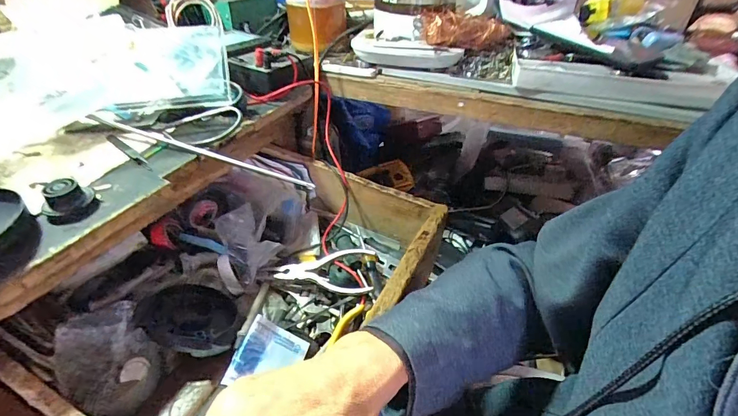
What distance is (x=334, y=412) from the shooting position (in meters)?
0.23

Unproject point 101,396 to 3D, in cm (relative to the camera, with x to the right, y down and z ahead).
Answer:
(-24.4, 17.2, 35.7)

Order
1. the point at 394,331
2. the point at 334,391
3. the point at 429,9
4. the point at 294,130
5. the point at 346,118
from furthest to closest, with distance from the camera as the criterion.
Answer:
the point at 346,118
the point at 294,130
the point at 429,9
the point at 394,331
the point at 334,391

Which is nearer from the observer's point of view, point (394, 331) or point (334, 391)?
point (334, 391)

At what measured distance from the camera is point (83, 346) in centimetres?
36.0

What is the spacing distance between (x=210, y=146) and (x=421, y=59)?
0.31 m

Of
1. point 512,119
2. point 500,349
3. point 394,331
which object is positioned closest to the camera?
point 394,331

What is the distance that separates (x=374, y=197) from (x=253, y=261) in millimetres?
182

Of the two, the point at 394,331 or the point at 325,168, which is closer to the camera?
the point at 394,331

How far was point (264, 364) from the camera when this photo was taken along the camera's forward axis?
391 millimetres

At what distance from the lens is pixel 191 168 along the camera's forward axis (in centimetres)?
41.7

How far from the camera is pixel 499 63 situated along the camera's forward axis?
1.855 ft

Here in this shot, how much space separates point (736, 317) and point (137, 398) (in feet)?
1.47

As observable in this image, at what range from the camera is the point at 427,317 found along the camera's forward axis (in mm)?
306

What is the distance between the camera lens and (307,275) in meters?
0.49

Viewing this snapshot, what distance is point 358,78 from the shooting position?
58.8cm

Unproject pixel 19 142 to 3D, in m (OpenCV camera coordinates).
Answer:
(-0.380, -0.071, 0.424)

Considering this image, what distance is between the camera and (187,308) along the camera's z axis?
0.41 metres

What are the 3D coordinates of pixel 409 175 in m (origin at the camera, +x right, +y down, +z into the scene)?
(0.096, -0.078, 0.929)

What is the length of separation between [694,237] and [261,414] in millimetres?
255

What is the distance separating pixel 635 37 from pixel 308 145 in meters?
0.51

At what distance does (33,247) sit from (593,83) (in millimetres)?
597

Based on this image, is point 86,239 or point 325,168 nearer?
point 86,239
